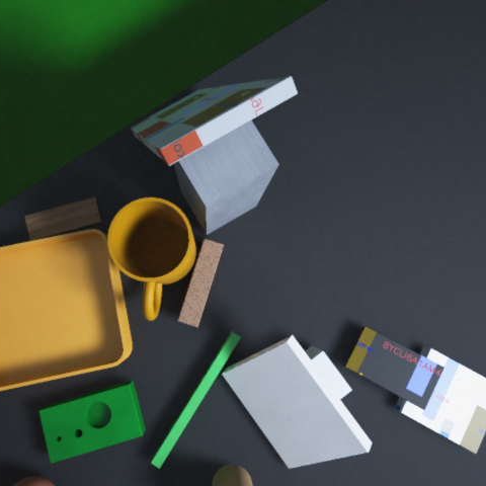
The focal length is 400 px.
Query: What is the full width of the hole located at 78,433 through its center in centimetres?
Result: about 0.8 cm
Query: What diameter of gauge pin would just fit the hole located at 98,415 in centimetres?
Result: about 2.7 cm
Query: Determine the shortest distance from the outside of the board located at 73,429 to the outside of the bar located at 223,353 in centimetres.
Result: about 2.2 cm
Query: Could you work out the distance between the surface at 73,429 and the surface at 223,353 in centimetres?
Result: about 17.2 cm
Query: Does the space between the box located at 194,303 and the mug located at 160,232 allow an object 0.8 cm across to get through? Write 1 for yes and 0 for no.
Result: 0
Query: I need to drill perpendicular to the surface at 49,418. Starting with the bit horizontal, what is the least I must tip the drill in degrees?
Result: about 90 deg
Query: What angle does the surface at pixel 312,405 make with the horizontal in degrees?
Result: about 45 deg
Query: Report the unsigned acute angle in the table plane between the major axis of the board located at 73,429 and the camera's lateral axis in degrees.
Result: about 16 deg
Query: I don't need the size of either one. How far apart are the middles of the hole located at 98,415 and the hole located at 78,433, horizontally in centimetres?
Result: about 2.7 cm
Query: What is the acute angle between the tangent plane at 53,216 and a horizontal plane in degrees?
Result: about 0 deg
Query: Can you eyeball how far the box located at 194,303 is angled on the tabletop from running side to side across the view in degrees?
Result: about 73 deg
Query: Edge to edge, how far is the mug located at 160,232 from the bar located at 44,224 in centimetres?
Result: about 4.0 cm
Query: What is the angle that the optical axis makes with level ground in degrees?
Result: about 81 deg
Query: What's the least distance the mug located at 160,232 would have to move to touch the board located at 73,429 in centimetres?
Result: about 7.7 cm
